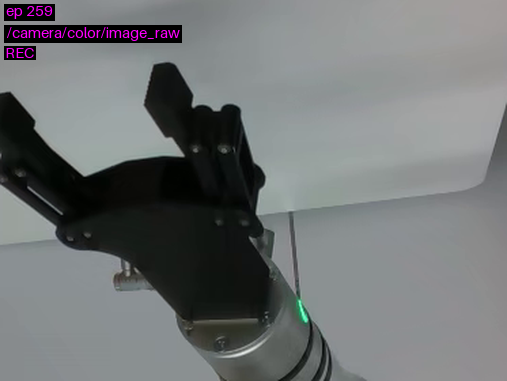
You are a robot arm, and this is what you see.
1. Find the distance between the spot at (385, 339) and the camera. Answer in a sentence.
I'd estimate 0.846 m.
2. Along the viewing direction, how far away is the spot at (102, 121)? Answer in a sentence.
Its depth is about 0.655 m.
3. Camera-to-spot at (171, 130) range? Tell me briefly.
0.330 m.
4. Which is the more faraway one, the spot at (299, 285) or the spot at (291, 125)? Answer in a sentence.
The spot at (299, 285) is further away.
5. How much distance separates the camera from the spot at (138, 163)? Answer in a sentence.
It's about 0.361 m away.
